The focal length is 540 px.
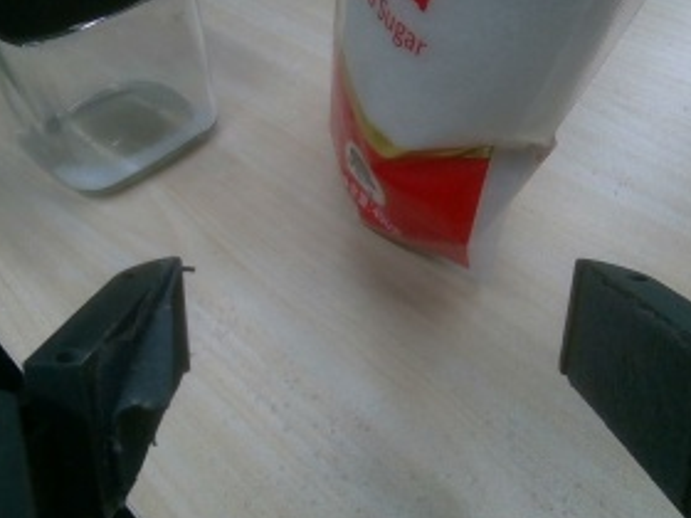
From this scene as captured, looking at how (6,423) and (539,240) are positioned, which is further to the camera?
(539,240)

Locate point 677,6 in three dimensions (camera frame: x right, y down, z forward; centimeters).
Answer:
(18.8, -14.4, 30.8)

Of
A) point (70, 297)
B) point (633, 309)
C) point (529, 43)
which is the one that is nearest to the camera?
point (633, 309)

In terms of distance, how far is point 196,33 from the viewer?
0.199 metres

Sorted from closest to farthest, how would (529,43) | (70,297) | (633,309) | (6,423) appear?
1. (6,423)
2. (633,309)
3. (529,43)
4. (70,297)

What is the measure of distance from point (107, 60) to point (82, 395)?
6.05 inches

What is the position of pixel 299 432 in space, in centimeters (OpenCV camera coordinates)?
(-1.3, 5.0, 15.3)

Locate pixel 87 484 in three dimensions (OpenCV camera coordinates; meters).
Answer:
(-0.031, 0.027, 0.063)

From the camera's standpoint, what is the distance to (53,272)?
0.189m

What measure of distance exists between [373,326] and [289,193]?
0.069m

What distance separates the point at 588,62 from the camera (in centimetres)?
11.4

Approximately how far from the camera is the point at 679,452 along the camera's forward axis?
0.073 meters

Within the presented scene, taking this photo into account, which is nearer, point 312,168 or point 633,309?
point 633,309

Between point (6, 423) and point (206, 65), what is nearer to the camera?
point (6, 423)

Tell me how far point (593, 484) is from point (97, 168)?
0.657 feet

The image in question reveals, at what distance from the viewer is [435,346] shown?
171mm

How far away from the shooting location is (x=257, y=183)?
216 mm

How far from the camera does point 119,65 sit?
18.3 centimetres

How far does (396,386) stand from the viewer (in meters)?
0.163

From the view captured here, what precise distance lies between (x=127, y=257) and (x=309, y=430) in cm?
9.4

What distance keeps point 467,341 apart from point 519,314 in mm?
21

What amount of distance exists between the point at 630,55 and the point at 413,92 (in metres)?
0.205

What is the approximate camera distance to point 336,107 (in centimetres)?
17.7
